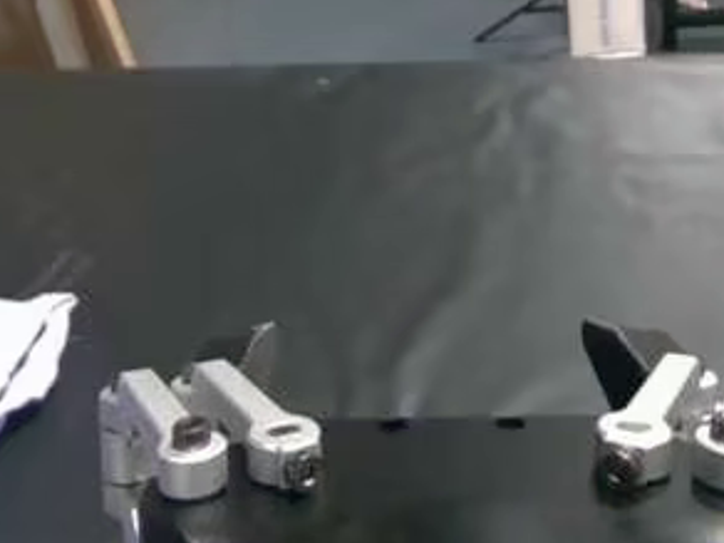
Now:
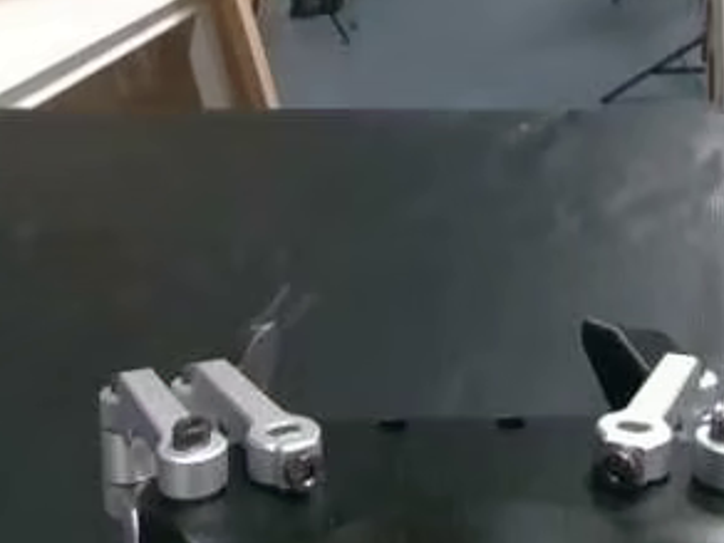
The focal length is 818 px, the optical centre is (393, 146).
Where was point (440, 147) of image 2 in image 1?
[241, 104]
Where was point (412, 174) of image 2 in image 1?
[211, 133]
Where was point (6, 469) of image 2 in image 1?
out of view
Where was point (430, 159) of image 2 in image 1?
[230, 117]
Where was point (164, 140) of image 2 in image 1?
out of view
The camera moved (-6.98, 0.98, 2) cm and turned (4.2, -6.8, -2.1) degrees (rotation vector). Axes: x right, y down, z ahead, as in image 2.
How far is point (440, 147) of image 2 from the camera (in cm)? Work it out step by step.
Match in image 1: (241, 104)
Lens distortion: small
Without the rotation = (241, 104) rotated by (-4.2, 6.8, 2.1) degrees = (340, 161)
Parallax in x = 340 - 440 = -100 px
Pixels from centre = 340 - 393 = -53 px
Depth = (focal length × move right - pixels from centre × move ahead) / parallax = (818 × (-6.98) - (-53) × 2) / (-100) = (-5709.64 - (-106)) / (-100) = -5603.64 / (-100) = 56.0 cm
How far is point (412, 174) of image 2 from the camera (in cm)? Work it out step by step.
Match in image 1: (211, 133)
Lens distortion: small
Without the rotation = (211, 133) rotated by (-4.2, 6.8, 2.1) degrees = (310, 188)
Parallax in x = 310 - 412 = -102 px
Pixels from centre = 310 - 393 = -83 px
Depth = (focal length × move right - pixels from centre × move ahead) / parallax = (818 × (-6.98) - (-83) × 2) / (-102) = (-5709.64 - (-166)) / (-102) = -5543.64 / (-102) = 54.3 cm
